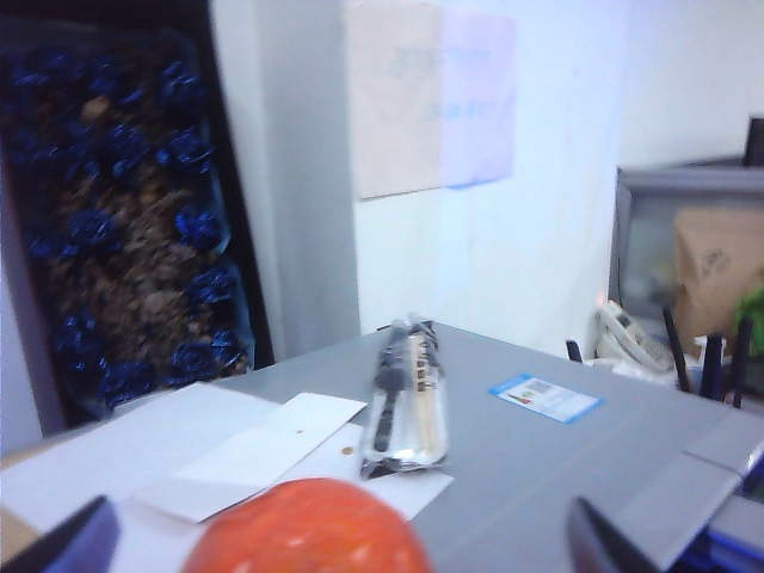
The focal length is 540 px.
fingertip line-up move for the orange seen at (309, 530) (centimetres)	left: 1, down: 5
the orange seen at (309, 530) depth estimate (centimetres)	14
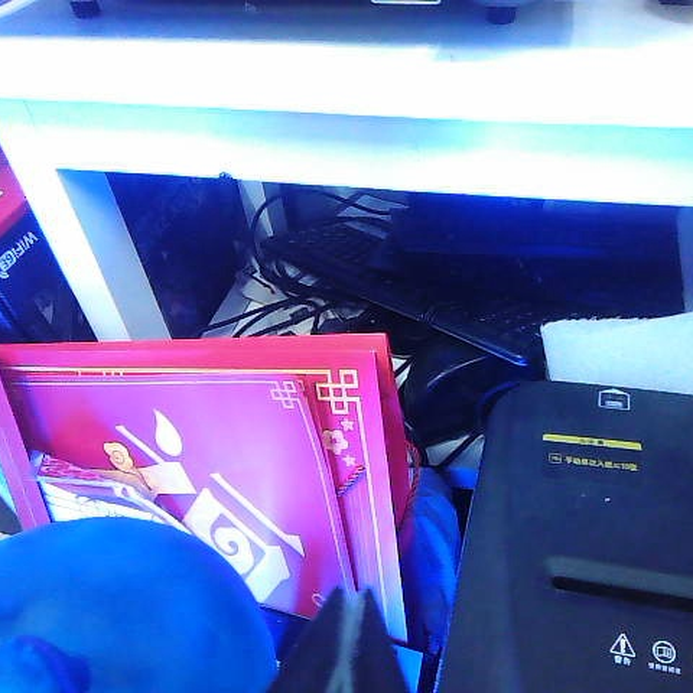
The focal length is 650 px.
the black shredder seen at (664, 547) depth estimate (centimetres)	42
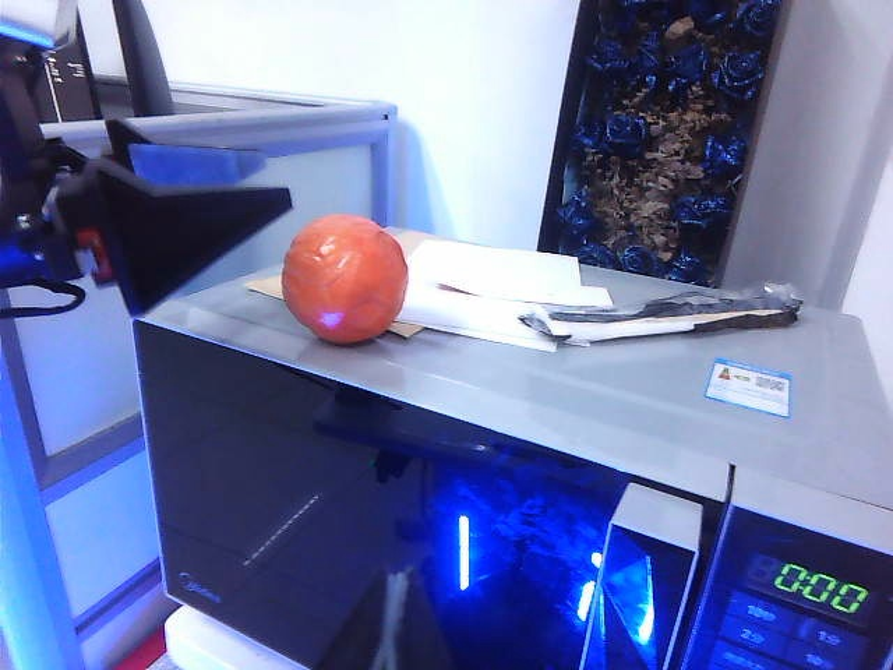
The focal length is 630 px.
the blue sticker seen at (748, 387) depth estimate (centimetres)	38
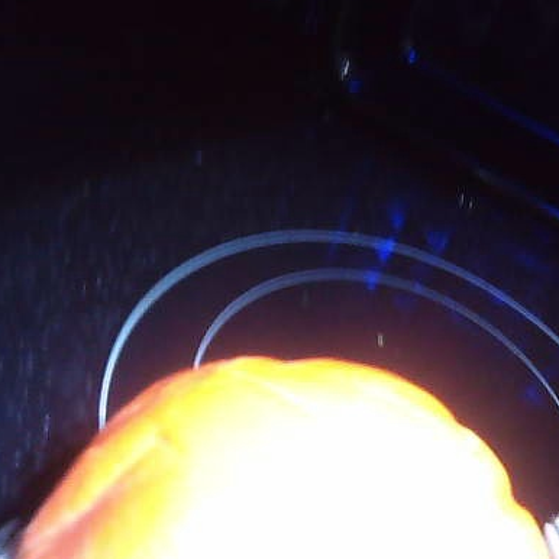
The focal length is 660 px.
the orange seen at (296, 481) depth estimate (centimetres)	8
